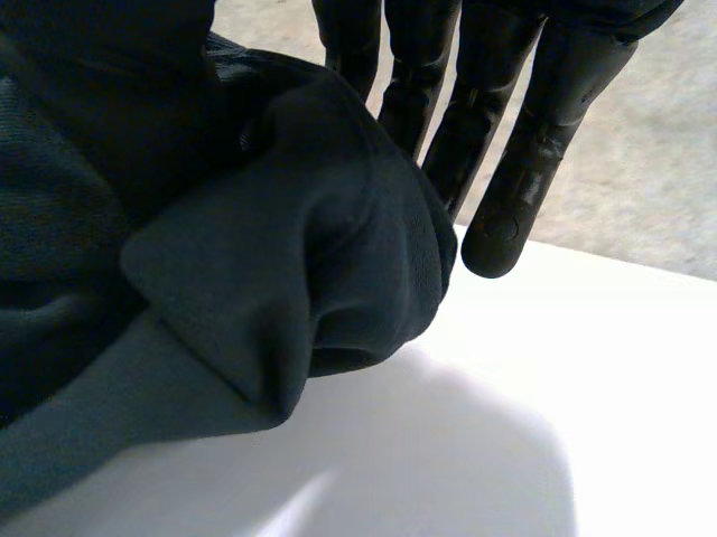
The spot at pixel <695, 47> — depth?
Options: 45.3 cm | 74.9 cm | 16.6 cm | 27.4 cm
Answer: 45.3 cm
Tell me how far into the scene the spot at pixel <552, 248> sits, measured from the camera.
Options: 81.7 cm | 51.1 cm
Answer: 51.1 cm
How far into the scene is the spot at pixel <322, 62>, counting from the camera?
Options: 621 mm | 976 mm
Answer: 621 mm
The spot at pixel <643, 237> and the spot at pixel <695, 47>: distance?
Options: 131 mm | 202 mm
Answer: 202 mm
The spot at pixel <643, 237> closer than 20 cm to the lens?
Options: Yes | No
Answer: No
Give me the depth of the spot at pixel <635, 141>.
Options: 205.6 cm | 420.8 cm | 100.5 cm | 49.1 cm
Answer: 49.1 cm
